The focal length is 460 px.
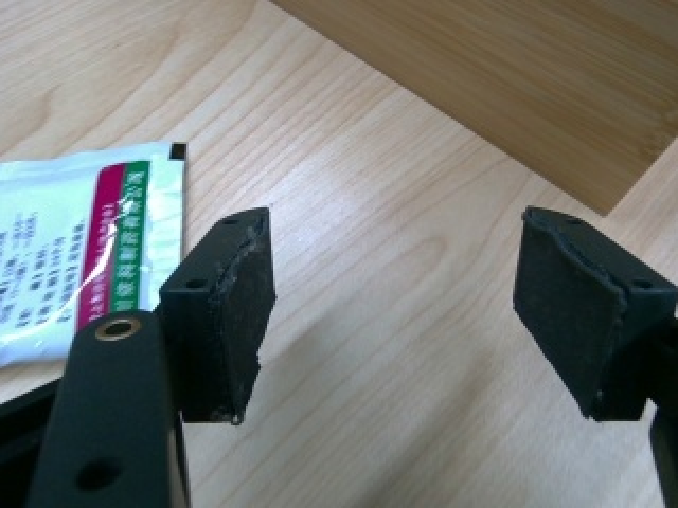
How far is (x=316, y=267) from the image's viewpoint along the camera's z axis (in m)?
0.125

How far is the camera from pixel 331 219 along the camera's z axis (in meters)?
0.132

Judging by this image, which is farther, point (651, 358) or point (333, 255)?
point (333, 255)

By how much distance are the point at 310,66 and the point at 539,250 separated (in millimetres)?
112

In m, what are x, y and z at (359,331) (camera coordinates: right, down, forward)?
(0.005, 0.020, 0.117)

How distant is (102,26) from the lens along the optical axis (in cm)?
17.4

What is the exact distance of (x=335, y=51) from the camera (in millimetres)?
163

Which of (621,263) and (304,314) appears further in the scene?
(304,314)

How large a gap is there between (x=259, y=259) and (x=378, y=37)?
9.7cm

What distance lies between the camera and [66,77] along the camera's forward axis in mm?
163

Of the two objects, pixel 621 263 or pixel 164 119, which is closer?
pixel 621 263

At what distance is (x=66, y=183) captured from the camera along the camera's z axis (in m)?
0.134

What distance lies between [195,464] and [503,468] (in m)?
0.069

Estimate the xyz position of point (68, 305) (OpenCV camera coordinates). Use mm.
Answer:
(-65, 12, 113)

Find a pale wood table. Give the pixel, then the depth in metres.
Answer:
(371, 191), 0.136 metres

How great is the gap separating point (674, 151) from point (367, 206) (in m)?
0.100

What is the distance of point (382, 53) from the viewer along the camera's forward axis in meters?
0.151

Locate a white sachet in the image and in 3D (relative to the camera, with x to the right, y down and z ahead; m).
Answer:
[30,263], at (-0.079, 0.002, 0.121)

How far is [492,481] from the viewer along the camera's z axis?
0.327ft
